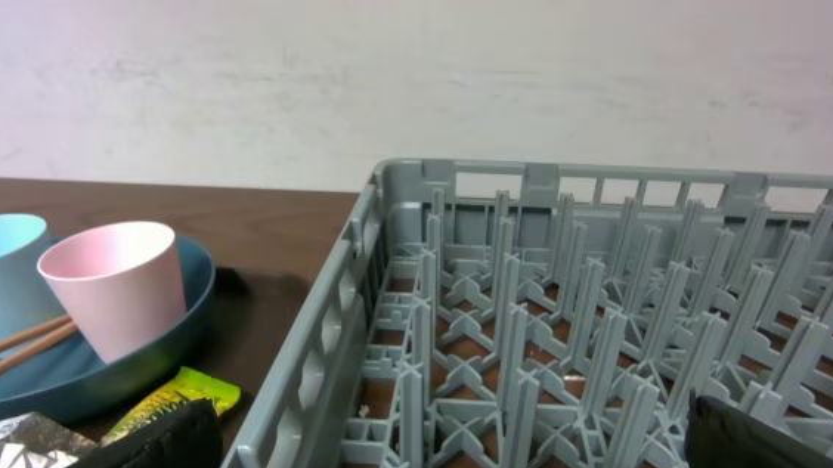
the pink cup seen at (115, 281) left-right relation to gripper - Left.
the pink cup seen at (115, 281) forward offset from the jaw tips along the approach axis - 7.2 in.
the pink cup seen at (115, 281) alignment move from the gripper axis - Left: 7.8 in; down: 2.2 in.
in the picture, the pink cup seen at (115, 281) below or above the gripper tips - Above.
